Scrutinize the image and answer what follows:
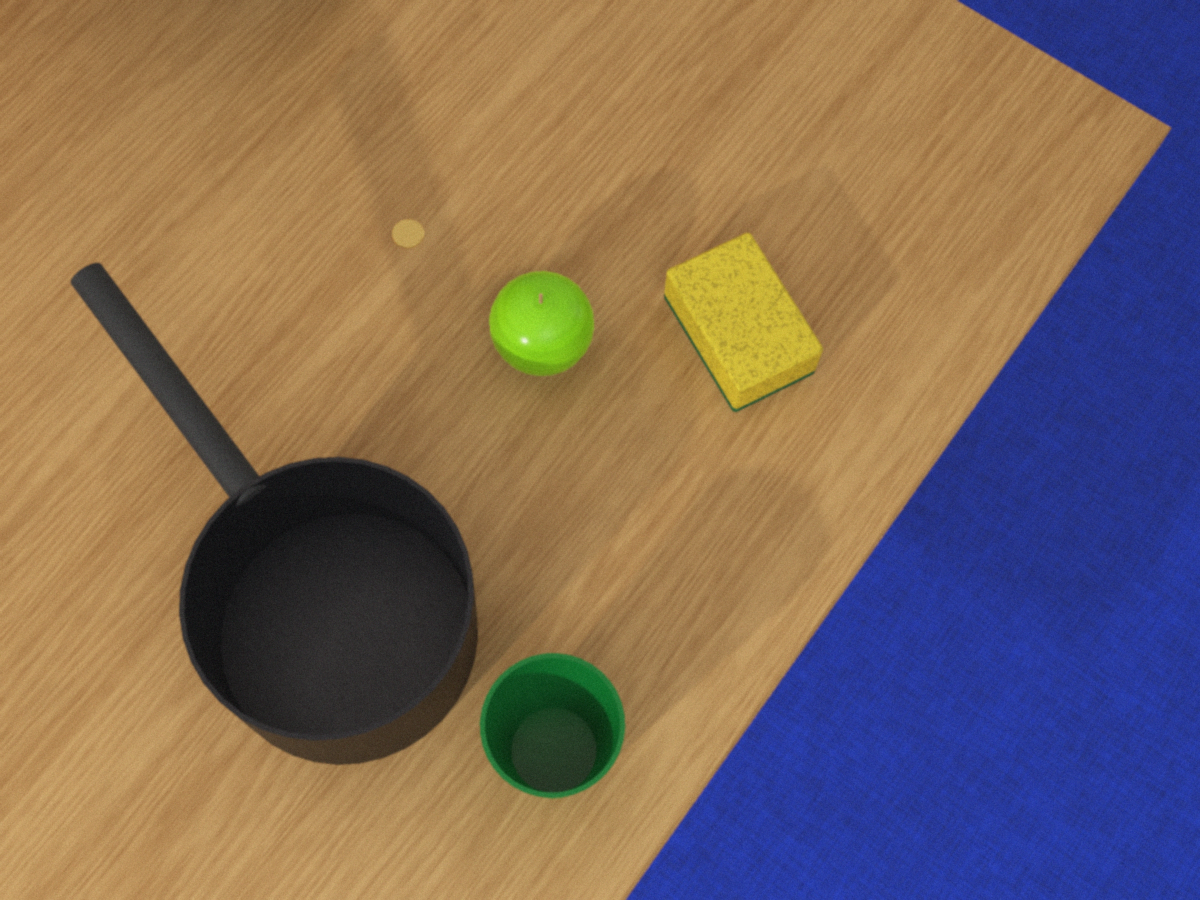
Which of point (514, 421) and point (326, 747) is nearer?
point (326, 747)

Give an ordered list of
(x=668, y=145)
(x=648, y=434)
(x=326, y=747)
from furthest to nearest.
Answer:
(x=668, y=145) > (x=648, y=434) > (x=326, y=747)

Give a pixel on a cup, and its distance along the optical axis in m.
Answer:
(552,725), 0.977 m

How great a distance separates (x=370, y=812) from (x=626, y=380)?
32.9 cm

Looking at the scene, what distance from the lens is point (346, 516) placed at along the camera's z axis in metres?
1.02

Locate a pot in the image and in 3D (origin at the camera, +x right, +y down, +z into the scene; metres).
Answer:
[311, 581], at (-0.185, 0.084, 1.007)

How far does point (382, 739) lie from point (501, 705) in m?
0.07

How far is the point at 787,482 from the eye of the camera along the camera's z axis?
1042 mm

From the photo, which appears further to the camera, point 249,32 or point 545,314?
point 249,32

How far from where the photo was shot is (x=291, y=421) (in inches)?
41.37

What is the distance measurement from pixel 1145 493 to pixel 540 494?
1.08 m

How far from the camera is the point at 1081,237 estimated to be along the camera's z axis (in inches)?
43.78

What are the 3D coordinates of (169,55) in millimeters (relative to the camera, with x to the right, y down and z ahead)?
(-315, -289, 1152)

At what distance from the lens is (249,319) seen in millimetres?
1077

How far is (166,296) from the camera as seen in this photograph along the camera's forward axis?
108.2 cm

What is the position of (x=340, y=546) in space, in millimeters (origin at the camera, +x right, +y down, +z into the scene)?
(-168, 62, 1016)

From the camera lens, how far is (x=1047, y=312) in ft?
6.39

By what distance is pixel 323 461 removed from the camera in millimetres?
940

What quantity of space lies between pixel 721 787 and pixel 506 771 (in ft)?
2.85
